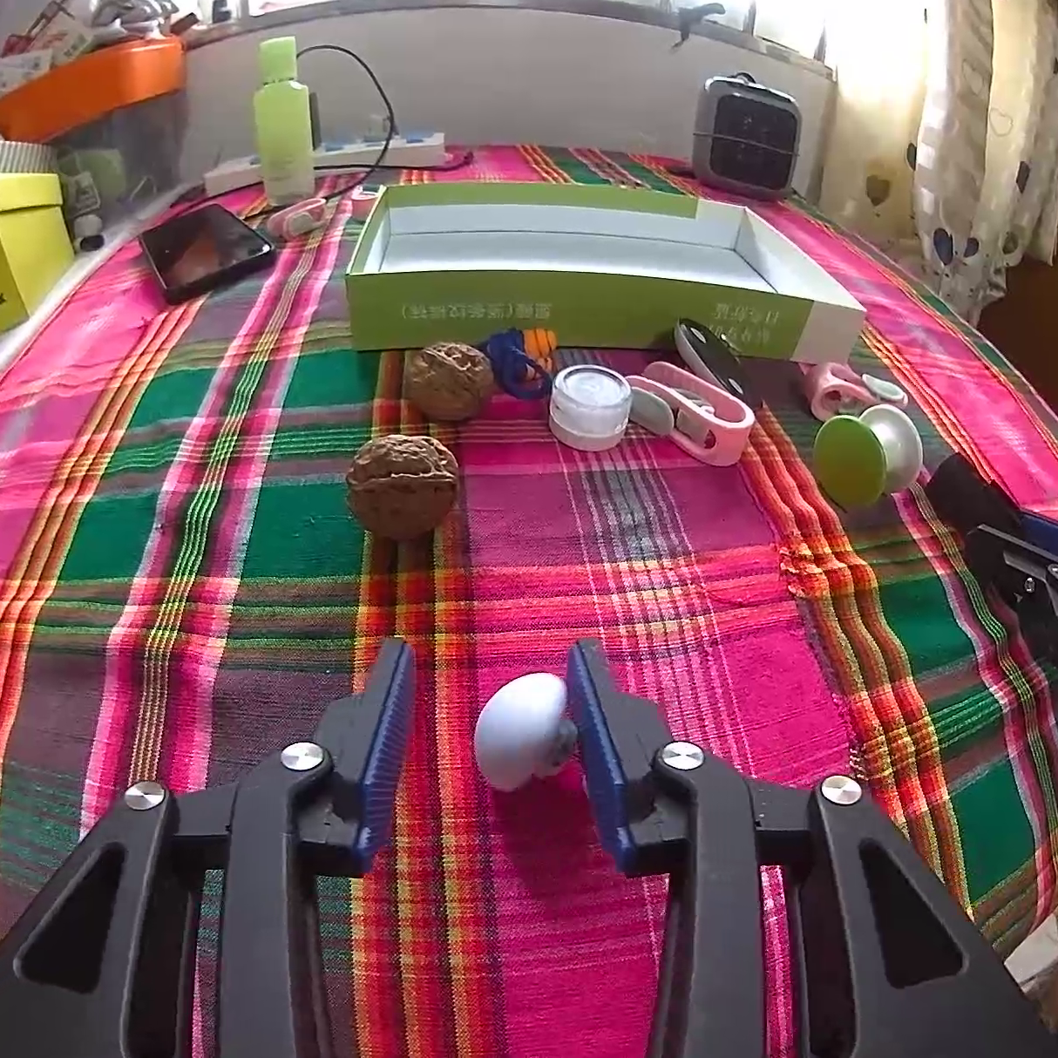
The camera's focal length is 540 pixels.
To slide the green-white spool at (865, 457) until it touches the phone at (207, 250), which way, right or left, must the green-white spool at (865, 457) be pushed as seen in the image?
Left
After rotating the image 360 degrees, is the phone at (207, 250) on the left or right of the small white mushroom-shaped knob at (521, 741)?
Left
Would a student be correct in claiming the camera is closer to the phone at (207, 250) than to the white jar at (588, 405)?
No
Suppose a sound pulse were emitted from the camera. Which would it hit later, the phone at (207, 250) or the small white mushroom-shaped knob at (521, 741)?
The phone
